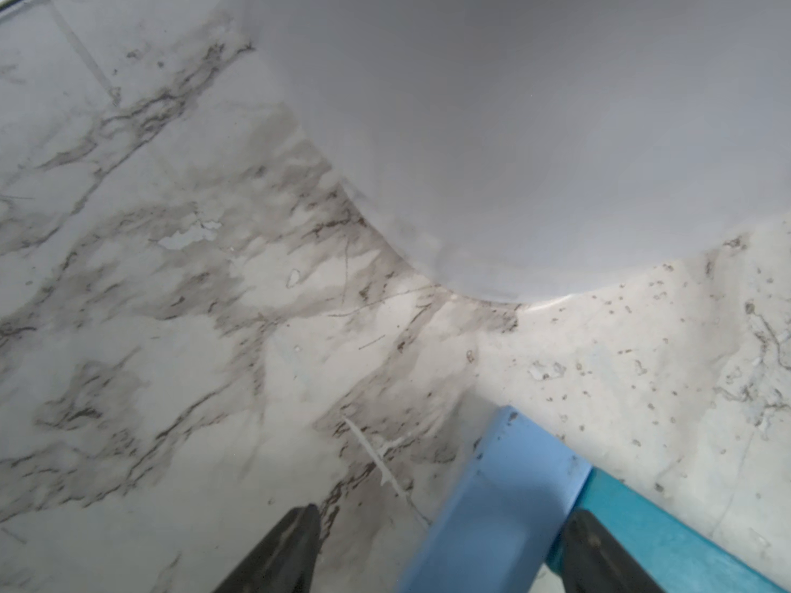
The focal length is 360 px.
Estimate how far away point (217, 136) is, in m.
0.14
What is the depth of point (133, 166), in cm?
13.8
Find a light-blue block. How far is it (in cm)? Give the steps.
Position in the image: (464, 586)
Edges: (442, 508), (540, 565)
Apparent size = sqrt((540 - 442)^2 + (565 - 508)^2) = 113 px
True size: about 3.0 cm
Depth = focal length * true size / apparent size = 360 * 3.0 / 113 = 9.6 cm
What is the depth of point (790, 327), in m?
0.13
